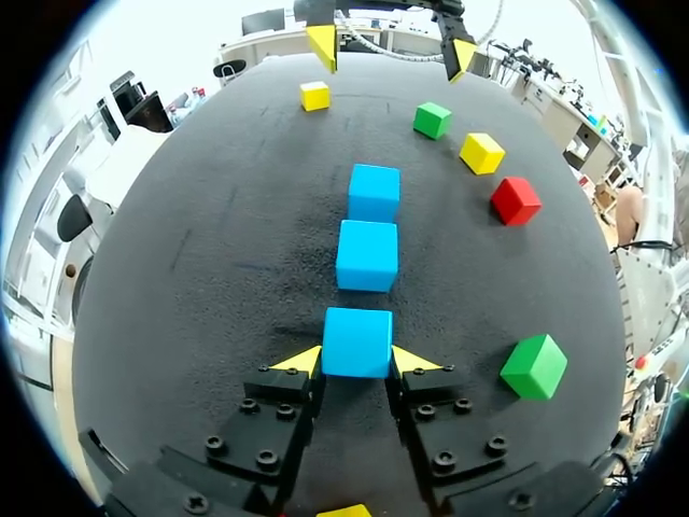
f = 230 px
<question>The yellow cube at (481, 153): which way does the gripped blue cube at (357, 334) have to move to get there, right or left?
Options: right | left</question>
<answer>right</answer>
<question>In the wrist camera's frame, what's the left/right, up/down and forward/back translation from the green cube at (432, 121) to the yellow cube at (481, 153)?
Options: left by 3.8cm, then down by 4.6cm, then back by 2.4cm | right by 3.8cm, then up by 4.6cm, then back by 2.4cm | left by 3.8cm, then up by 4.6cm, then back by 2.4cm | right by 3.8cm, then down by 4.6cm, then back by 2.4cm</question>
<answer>right by 3.8cm, then down by 4.6cm, then back by 2.4cm</answer>
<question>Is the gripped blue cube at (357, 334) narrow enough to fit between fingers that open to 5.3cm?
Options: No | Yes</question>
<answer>Yes</answer>
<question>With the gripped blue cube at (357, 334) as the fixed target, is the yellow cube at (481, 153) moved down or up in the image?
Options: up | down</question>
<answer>down</answer>
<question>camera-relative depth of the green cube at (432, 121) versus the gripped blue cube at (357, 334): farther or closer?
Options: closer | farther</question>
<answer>farther</answer>
